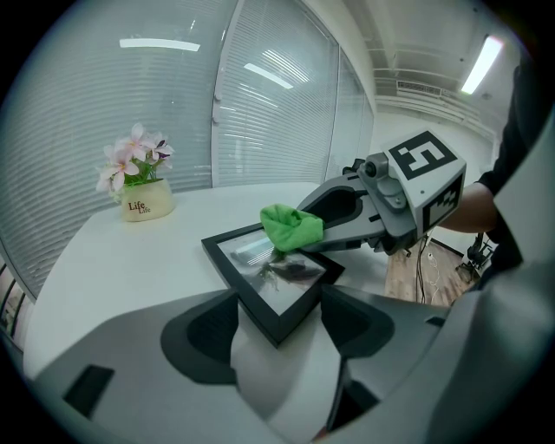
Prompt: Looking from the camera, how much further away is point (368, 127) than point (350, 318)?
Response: Approximately 1571 millimetres.

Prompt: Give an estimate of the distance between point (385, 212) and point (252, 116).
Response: About 666 millimetres, straight-line.

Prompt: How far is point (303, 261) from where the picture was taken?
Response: Around 153 millimetres.

